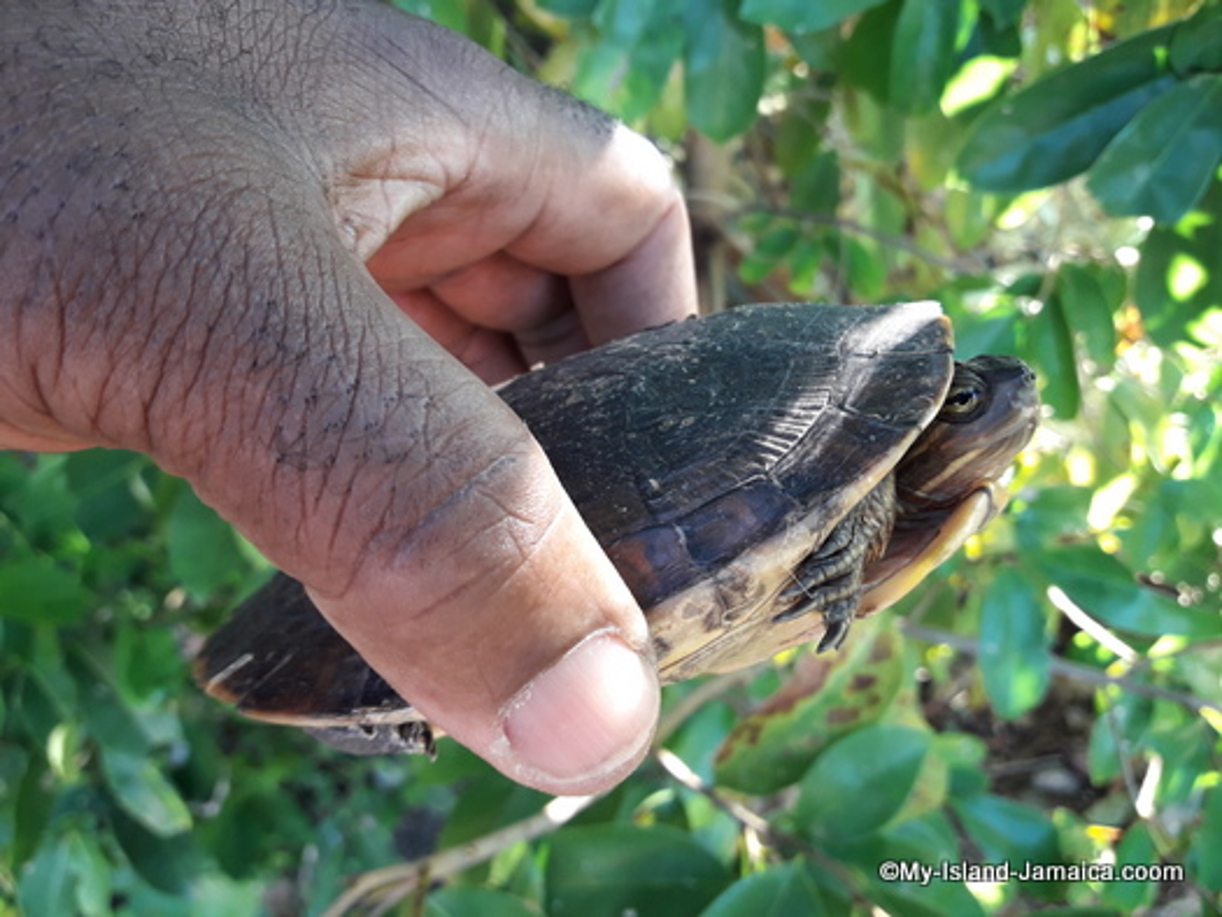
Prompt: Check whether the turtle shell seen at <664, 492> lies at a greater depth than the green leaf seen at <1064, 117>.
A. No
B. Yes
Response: A

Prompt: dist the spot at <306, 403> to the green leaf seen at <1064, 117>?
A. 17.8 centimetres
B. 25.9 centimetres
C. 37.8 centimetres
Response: A

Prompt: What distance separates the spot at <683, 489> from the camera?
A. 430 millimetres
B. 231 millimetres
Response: B

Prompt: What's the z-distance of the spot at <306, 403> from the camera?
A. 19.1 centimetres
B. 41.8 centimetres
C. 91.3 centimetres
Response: A

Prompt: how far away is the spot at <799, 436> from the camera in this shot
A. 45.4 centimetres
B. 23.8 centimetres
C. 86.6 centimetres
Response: B

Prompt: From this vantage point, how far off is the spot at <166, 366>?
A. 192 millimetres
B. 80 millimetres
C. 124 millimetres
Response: A

